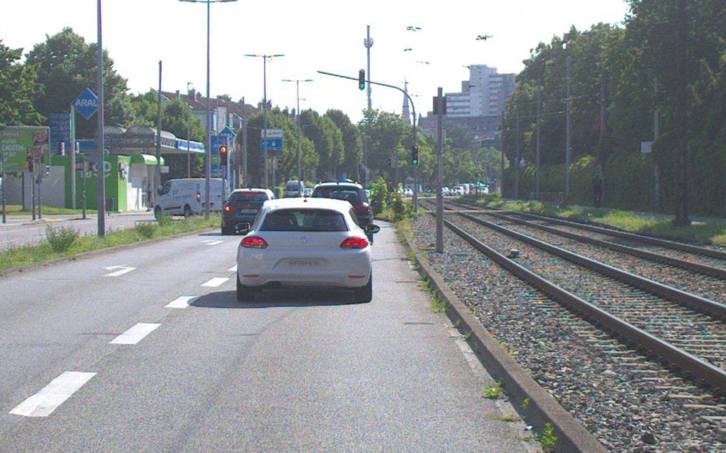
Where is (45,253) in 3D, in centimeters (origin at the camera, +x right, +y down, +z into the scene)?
(-596, 51, 3821)

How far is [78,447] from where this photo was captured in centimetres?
1185

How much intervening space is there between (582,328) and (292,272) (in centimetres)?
568

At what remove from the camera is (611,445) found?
11619 millimetres

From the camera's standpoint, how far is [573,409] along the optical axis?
1331 centimetres

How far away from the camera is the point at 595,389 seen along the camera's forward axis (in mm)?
14826

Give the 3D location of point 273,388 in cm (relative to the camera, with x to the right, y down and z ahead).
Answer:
(-67, 121, 1528)

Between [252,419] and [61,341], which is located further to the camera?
[61,341]

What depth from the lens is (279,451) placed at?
11.8 m

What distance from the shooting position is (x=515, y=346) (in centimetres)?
1817

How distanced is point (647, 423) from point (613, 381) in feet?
9.49

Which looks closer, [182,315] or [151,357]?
[151,357]

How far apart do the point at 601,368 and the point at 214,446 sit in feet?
18.5

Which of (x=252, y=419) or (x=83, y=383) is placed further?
(x=83, y=383)

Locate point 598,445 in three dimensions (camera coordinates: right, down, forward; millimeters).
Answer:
(1293, 1198, 11248)

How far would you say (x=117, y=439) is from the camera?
12331mm

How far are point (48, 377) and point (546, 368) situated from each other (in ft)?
13.1

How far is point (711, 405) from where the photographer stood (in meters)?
13.6

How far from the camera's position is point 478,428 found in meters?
12.9

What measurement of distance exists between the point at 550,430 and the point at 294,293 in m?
12.9

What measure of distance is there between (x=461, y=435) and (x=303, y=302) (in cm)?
1375

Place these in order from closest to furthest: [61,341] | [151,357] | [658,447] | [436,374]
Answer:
[658,447] < [436,374] < [151,357] < [61,341]

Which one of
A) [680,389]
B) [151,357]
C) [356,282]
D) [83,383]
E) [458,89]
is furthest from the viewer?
[458,89]
